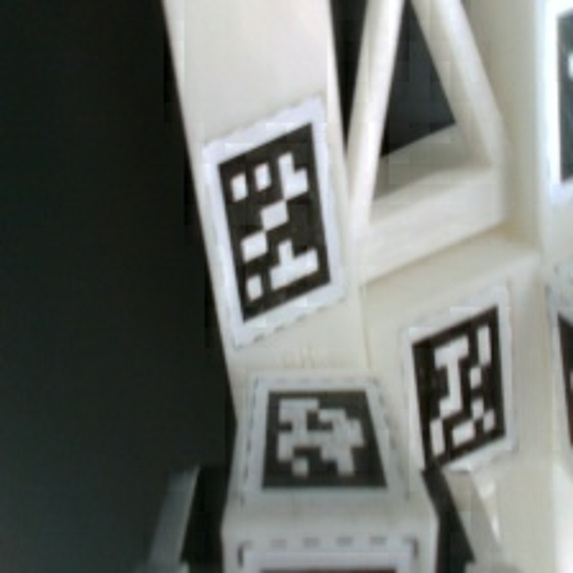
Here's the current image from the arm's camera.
Looking at this photo, what's the depth of point (236, 328)?
It's roughly 92 mm from the lens.
Point (257, 60): less than 63 mm from camera?
no
Point (505, 280) to point (257, 60), how far?
About 57 mm apart.
In this picture, how far from the camera is point (264, 295)?
About 91 mm from the camera.
What's the distance from my viewpoint to point (200, 154)?
That's 86 mm.
How far off is point (257, 228) from whoever took this picture?
The camera is 89 mm from point (257, 228).
How much is the distance from point (257, 228) to point (200, 154)?
Around 15 mm, point to point.
